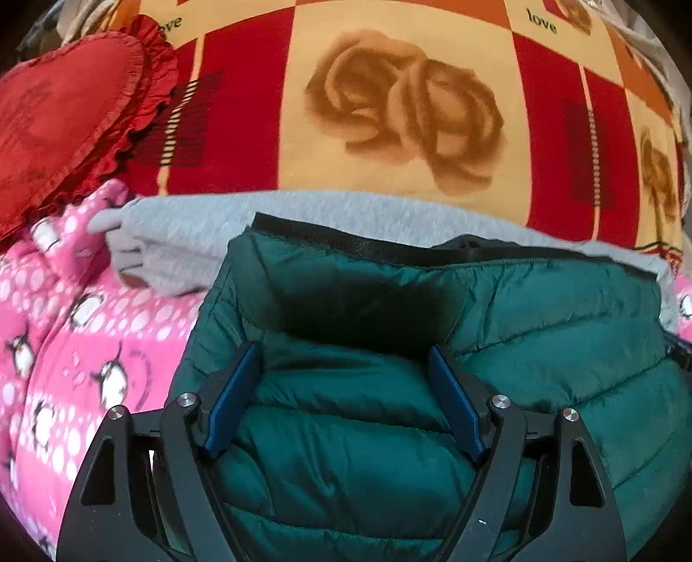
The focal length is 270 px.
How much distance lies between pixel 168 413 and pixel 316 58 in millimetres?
299

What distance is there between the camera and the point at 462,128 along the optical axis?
0.212 meters

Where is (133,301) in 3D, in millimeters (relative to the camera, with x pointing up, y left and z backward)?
(-17, 197, -193)

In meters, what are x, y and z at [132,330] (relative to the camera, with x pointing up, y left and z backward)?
(-0.039, 0.176, -0.169)

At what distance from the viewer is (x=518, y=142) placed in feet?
0.694

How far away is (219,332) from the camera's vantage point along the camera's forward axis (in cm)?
11.9

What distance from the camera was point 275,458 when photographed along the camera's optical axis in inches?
3.28

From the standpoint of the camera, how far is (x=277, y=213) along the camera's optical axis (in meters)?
0.204

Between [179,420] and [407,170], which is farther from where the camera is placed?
[407,170]

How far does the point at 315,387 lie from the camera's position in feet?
0.359

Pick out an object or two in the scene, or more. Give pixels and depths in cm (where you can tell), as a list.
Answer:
- grey sweatshirt [186,237]: 17.0 cm
- dark green quilted puffer jacket [498,329]: 12.8 cm
- red heart-shaped frilled cushion [65,116]
- pink penguin-print blanket [87,346]

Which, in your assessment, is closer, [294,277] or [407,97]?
[294,277]

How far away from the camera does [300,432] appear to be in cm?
9.5

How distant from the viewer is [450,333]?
0.425ft

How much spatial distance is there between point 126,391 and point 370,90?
1.071 feet

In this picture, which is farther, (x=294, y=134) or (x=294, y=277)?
(x=294, y=134)

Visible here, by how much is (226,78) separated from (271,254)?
0.248m

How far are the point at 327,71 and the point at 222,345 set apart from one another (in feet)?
0.838
